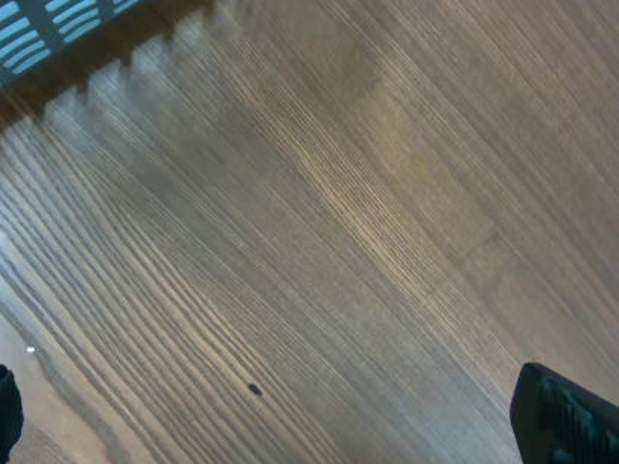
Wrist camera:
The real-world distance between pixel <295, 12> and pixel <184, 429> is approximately 13.2 inches.
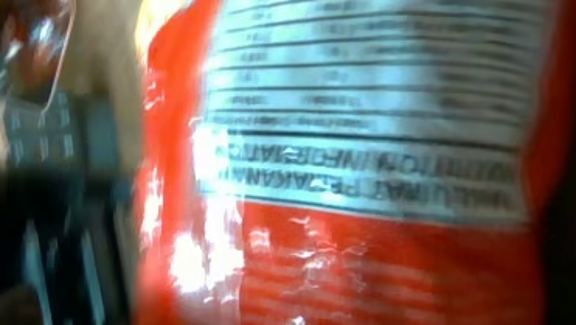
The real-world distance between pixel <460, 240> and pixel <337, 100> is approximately 0.9 inches.
